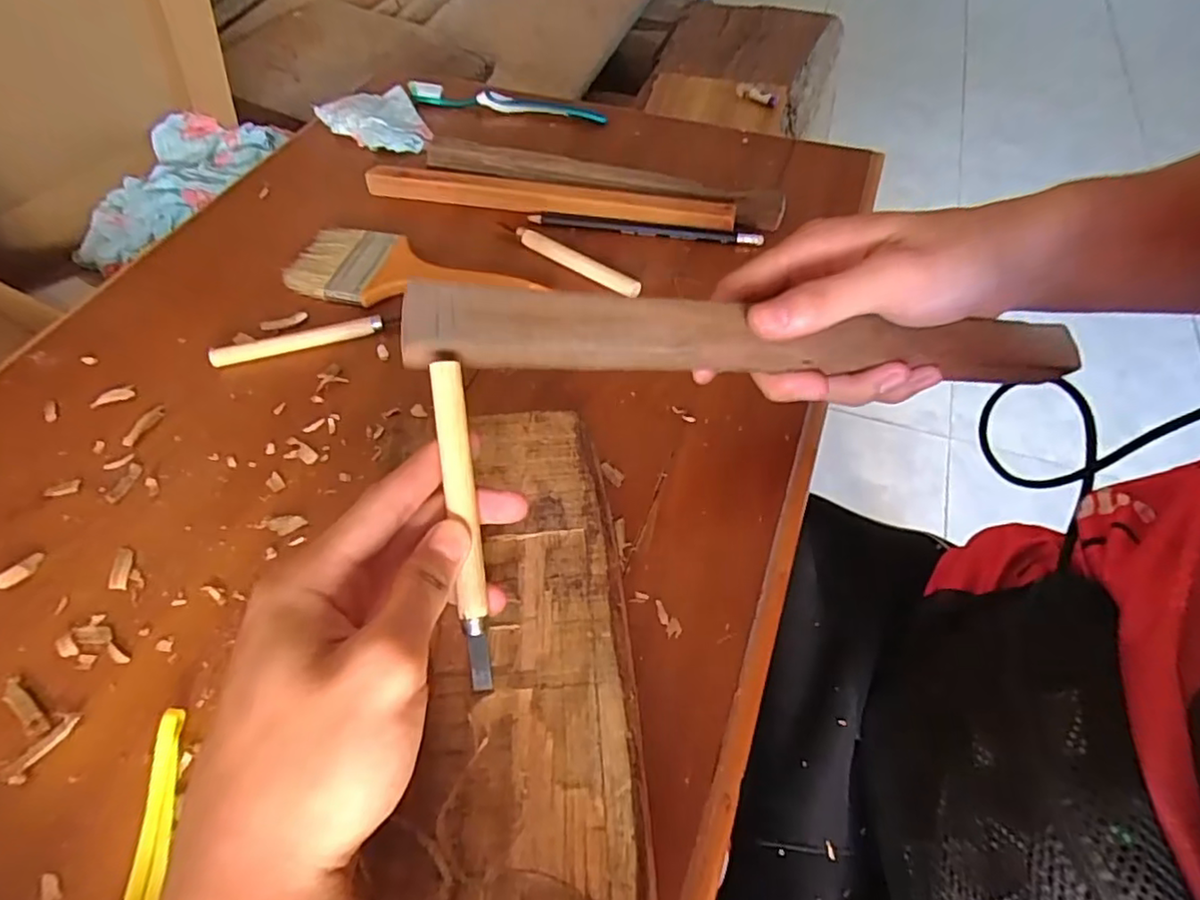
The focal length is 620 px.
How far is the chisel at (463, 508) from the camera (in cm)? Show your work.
Opposite edges: (443, 356), (483, 692)
Physical size across the view ≈ 13.2 cm
Size in pixels = √((483 - 443)² + (692 - 356)²) = 338 px
Distance = focal length · physical size / size in pixels = 620 · 13.2 / 338 = 24.2 cm
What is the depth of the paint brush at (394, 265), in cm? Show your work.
Opposite edges: (297, 254), (544, 288)
Physical size across the view ≈ 17.4 cm
Size in pixels = √((544 - 297)² + (288 - 254)²) = 249 px
Distance = focal length · physical size / size in pixels = 620 · 17.4 / 249 = 43.3 cm
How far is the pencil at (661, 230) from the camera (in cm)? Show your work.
Opposite edges: (528, 218), (765, 241)
Physical size across the view ≈ 17.6 cm
Size in pixels = √((765 - 528)² + (241 - 218)²) = 238 px
Distance = focal length · physical size / size in pixels = 620 · 17.6 / 238 = 45.8 cm
